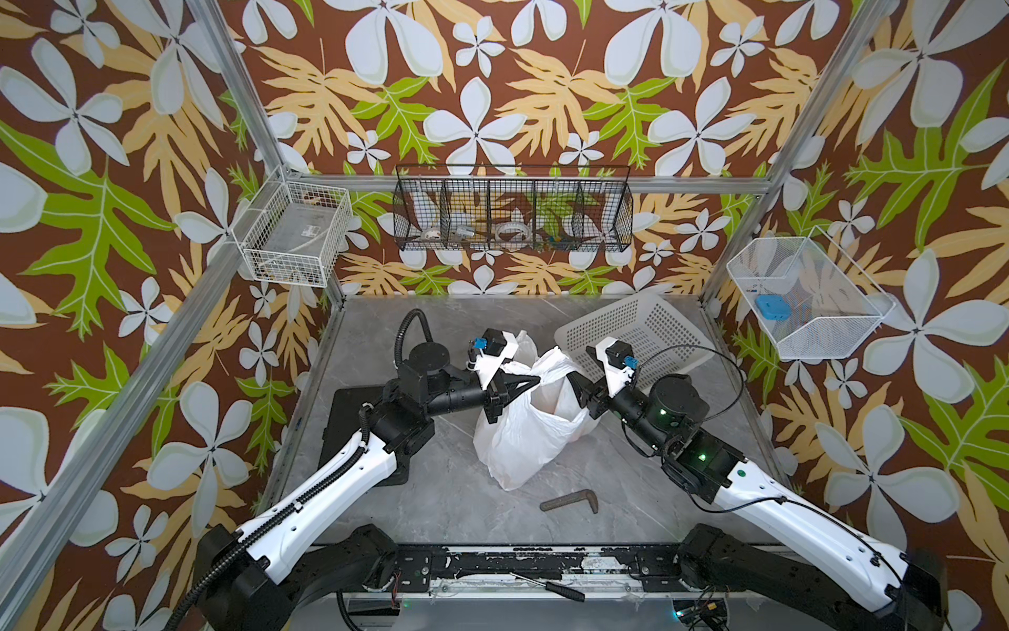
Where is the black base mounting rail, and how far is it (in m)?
(662, 560), 0.769 m
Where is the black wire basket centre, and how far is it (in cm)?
(463, 206), 100.8 cm
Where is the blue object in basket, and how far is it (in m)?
(773, 307), 0.841 m
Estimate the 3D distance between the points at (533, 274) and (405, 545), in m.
0.81
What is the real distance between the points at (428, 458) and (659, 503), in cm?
52.6
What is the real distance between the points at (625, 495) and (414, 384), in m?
0.59
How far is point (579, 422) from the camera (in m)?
0.66
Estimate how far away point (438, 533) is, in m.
0.81
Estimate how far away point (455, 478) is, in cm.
87.7
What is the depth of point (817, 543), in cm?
44.3
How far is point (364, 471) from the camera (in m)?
0.48
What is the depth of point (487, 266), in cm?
118.2
